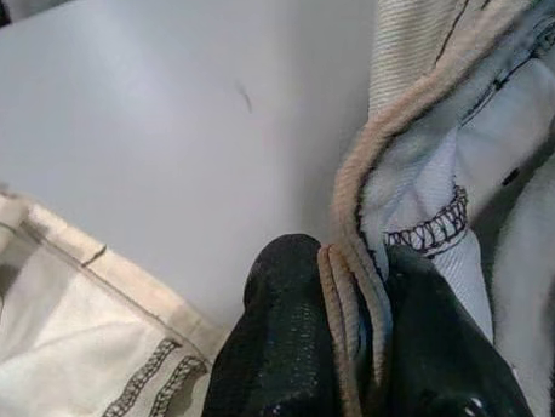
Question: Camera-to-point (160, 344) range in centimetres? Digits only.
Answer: 16.2

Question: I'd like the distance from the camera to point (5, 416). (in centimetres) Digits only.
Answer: 15.3

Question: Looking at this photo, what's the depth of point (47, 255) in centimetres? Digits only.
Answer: 20.8

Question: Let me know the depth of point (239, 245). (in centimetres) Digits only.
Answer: 19.8

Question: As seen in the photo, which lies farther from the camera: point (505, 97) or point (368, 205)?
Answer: point (505, 97)

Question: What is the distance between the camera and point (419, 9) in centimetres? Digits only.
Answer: 7.6

